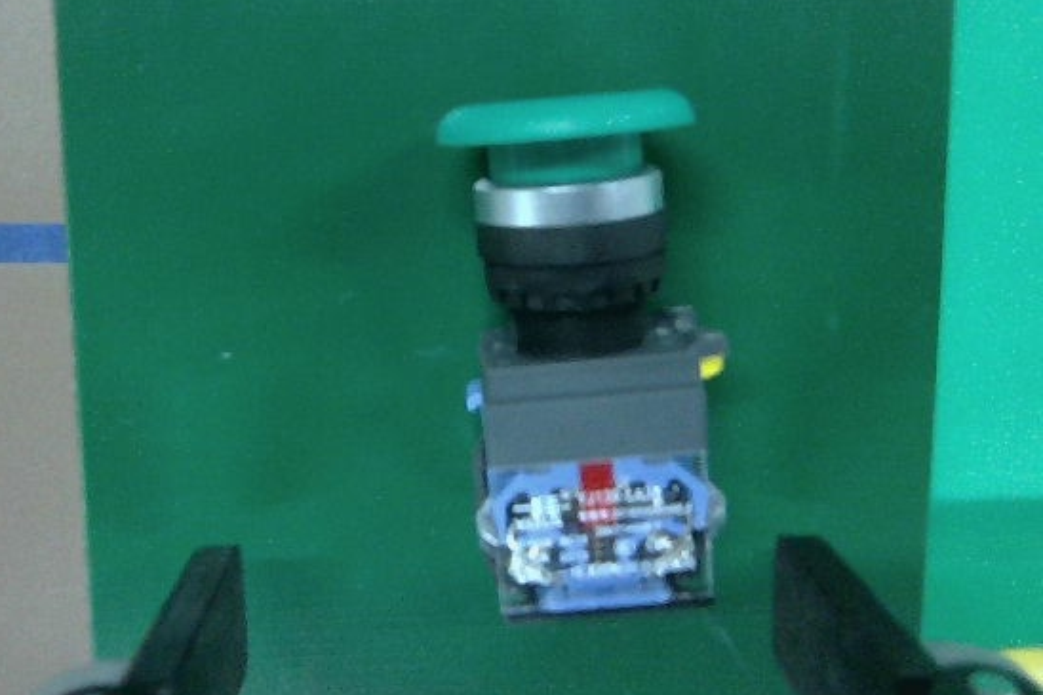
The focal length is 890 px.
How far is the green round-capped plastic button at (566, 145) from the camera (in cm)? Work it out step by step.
Physical span ≈ 1.3 cm
Edges: (563, 98), (570, 183)
Span in pixels = √((570 - 563)² + (183 - 98)²) = 85 px
Depth = focal length × physical span / span in pixels = 890 × 1.3 / 85 = 13.6 cm
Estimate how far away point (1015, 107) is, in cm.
21.5
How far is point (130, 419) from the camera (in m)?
0.153
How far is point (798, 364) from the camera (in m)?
0.153
